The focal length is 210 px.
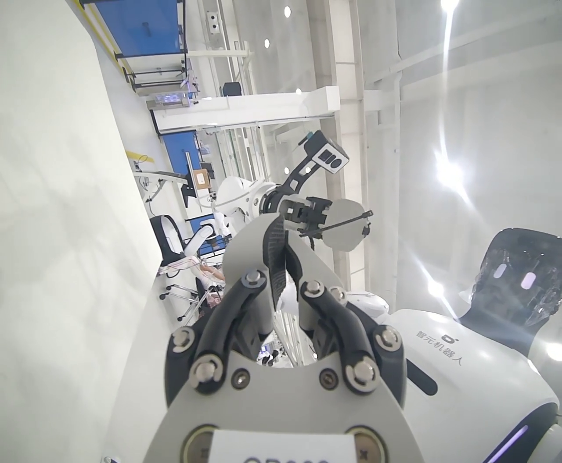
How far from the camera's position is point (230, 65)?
4497 mm

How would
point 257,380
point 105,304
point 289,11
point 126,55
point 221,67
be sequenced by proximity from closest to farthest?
point 257,380
point 105,304
point 126,55
point 289,11
point 221,67

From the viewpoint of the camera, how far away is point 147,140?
3478 mm

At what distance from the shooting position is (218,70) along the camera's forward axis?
448.5cm

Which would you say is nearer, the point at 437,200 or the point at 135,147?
the point at 135,147

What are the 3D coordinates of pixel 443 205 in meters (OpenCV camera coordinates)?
(2.490, -0.403, 3.244)

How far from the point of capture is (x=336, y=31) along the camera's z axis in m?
3.560

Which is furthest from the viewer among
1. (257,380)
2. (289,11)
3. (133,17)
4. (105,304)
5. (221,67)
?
(221,67)

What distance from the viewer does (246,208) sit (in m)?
0.333

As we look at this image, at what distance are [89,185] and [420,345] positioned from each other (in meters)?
0.605

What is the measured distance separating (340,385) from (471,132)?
3.873 m

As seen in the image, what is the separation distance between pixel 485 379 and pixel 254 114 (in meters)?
4.811

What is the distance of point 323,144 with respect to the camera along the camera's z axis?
27.3 centimetres

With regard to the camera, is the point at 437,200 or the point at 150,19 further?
the point at 437,200

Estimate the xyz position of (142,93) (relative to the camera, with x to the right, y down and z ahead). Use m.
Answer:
(-2.654, -2.563, 3.701)

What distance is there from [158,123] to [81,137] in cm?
490.1

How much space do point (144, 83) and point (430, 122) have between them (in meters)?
4.855

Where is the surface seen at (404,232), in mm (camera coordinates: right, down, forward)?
(2267, 18, 3972)

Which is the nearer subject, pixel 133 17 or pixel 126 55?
pixel 133 17

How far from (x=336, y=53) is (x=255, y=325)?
16.289 ft

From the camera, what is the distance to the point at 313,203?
252 millimetres

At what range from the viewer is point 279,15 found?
4.175 metres

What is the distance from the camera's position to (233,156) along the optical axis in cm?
586.2
